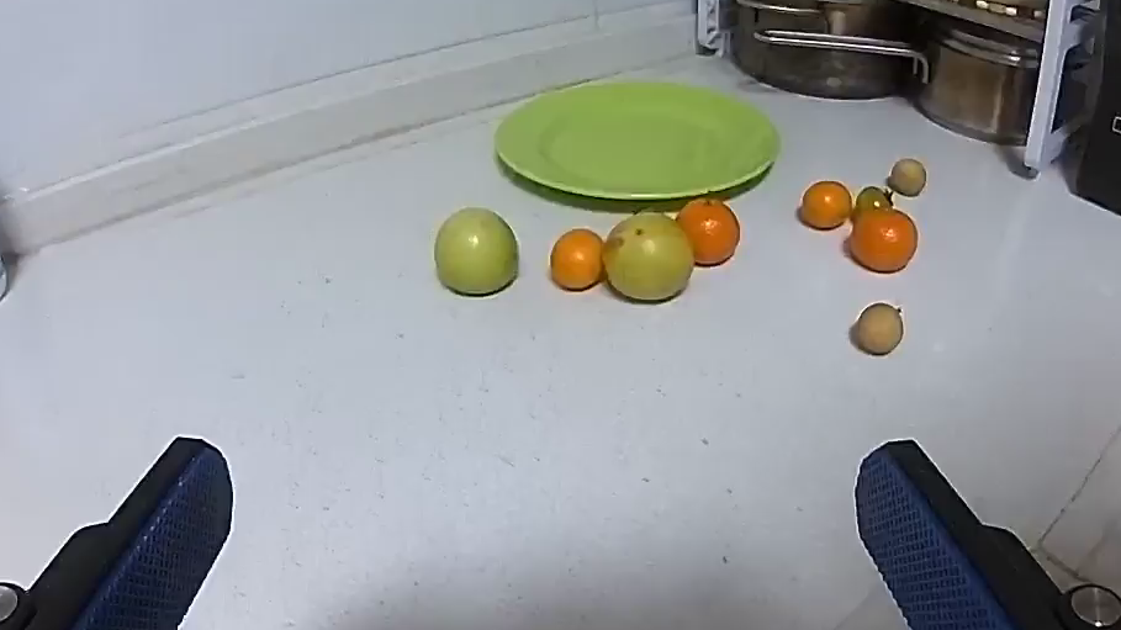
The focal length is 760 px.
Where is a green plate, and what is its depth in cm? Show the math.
Position in the image: (597, 141)
Opposite edges: (496, 142), (778, 142)
Size in pixels = 778 − 496 = 282 px
Real size ≈ 22.2 cm
Distance = focal length × real size / size in pixels = 760 × 22.2 / 282 = 59.8 cm
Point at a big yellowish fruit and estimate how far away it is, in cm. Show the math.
Position in the image: (651, 257)
Opposite edges: (603, 257), (693, 257)
Size in pixels = 693 − 603 = 90 px
Real size ≈ 5.0 cm
Distance = focal length × real size / size in pixels = 760 × 5.0 / 90 = 42.2 cm
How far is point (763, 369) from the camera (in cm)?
37.2
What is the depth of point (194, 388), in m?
0.375
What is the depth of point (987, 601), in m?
0.067
